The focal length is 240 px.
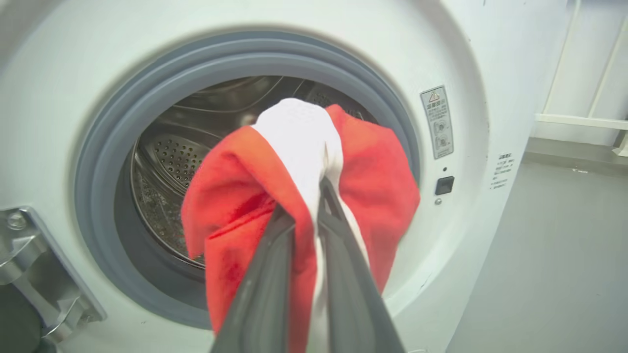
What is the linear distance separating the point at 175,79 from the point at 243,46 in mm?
55

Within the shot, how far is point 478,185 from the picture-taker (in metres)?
0.293

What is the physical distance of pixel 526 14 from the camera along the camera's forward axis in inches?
8.19

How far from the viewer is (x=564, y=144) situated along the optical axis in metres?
1.450

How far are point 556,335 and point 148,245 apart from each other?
35.72 inches

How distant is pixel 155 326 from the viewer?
277 mm

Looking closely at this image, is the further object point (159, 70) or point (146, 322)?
point (146, 322)

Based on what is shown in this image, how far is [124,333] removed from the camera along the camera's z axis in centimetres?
26.9

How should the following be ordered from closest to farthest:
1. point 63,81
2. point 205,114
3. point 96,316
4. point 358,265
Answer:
point 358,265, point 63,81, point 96,316, point 205,114

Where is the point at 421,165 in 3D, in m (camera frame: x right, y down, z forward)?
(0.125, -0.005, 0.279)

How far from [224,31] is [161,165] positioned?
0.510 meters

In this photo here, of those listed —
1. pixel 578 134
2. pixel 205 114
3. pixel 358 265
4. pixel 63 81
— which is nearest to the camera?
pixel 358 265

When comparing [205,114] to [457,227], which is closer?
[457,227]

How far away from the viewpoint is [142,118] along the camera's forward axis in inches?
7.18

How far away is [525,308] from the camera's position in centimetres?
62.4

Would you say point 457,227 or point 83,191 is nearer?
point 83,191

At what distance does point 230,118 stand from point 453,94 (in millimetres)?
464

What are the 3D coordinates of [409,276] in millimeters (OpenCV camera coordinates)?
(146, 160, 361)

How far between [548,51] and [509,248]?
82.4 centimetres

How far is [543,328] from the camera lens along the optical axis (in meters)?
0.580

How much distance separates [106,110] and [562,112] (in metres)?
2.173

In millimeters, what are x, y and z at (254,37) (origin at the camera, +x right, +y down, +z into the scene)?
(-43, -100, 180)

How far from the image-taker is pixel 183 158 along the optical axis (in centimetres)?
58.6
